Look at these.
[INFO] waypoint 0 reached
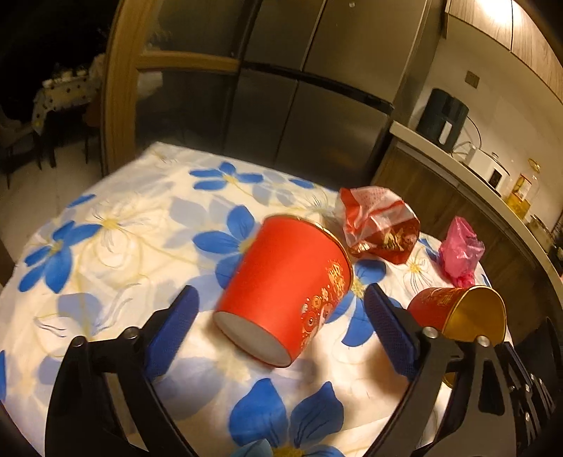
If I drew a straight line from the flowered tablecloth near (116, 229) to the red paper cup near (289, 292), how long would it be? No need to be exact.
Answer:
16 centimetres
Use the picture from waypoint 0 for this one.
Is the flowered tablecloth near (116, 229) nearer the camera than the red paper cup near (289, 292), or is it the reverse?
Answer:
The red paper cup
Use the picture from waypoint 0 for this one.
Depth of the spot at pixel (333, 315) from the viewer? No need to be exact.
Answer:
17 centimetres
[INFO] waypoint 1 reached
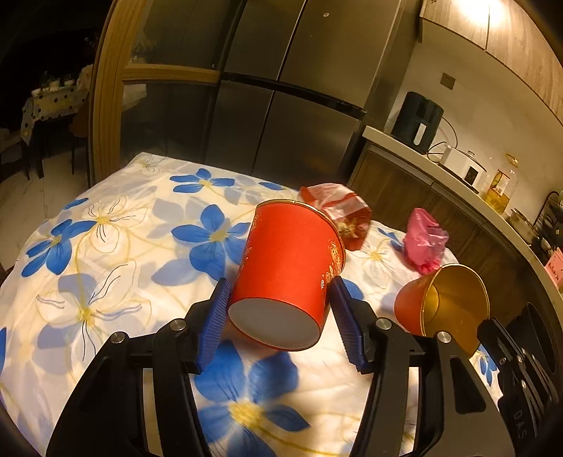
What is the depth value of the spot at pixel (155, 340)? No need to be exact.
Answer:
6 centimetres
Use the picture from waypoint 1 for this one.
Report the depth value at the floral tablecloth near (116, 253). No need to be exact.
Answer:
16 centimetres
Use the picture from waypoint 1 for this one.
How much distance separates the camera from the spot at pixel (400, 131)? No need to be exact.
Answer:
91 centimetres
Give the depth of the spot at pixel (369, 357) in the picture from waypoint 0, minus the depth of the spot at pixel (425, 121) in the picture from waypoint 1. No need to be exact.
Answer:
-67 centimetres
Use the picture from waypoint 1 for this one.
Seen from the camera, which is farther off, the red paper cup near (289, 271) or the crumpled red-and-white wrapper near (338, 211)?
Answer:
The crumpled red-and-white wrapper
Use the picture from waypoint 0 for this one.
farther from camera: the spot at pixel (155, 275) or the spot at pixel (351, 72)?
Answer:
The spot at pixel (351, 72)
